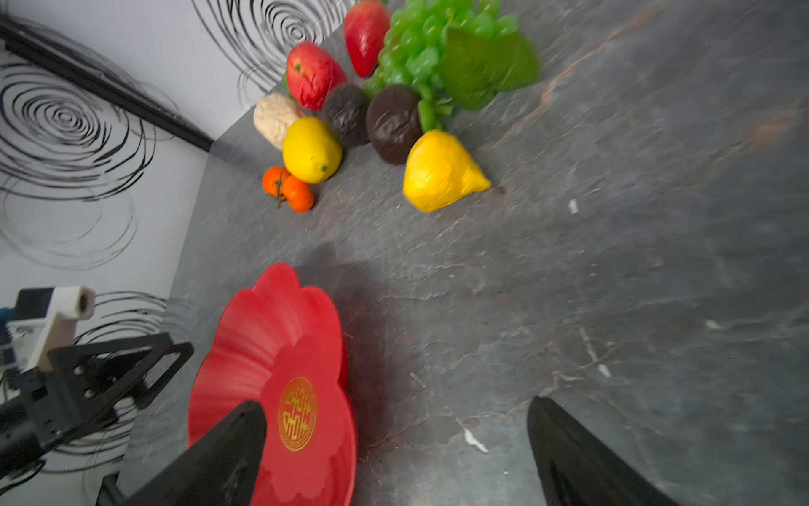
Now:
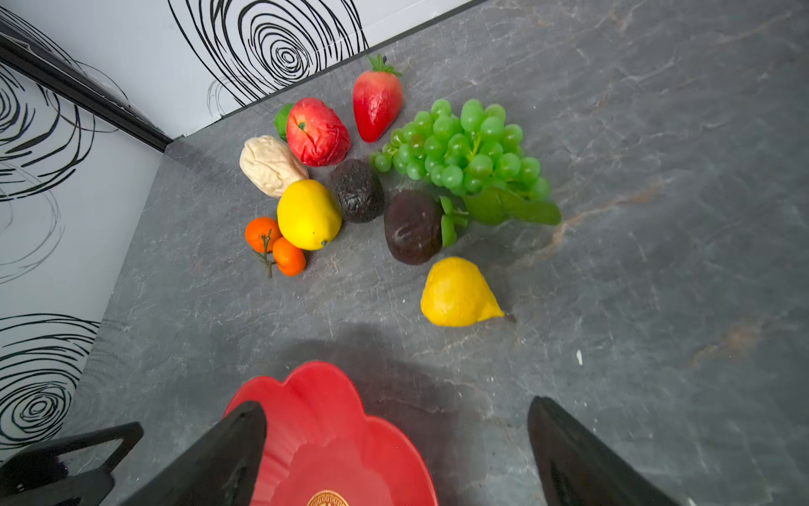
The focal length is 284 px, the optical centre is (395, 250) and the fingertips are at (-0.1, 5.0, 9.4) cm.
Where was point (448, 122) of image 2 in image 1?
[419, 5]
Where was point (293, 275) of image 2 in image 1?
[302, 211]
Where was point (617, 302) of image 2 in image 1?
[615, 137]
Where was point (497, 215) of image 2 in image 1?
[475, 85]
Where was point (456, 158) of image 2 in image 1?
[431, 42]
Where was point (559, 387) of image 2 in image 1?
[551, 242]
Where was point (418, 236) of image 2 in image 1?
[396, 124]
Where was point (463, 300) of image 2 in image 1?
[437, 164]
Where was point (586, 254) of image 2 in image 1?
[577, 102]
